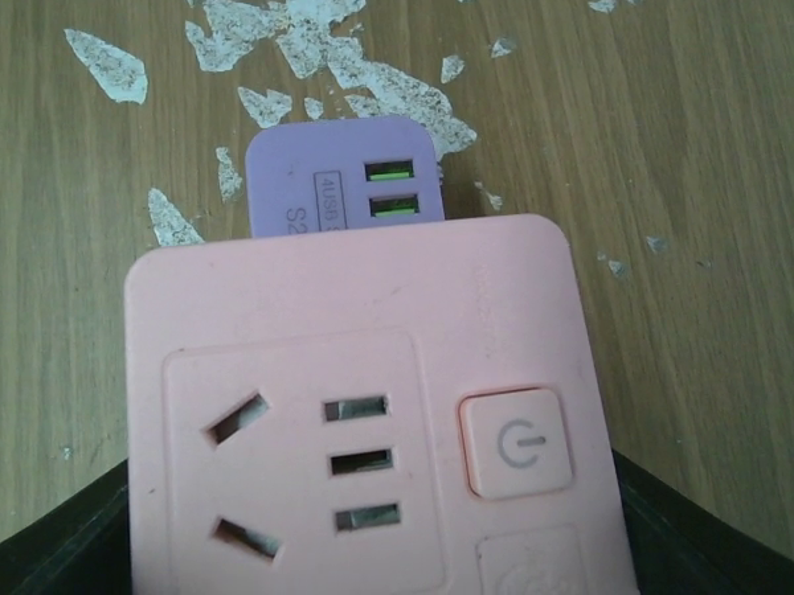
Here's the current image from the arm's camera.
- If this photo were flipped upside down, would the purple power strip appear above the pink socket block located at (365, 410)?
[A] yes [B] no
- [B]
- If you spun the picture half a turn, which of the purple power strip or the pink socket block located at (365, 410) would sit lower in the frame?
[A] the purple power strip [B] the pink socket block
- [A]
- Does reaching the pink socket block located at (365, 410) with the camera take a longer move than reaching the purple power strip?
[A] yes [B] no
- [B]
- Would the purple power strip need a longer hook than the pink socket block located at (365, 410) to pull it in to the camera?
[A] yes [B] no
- [A]
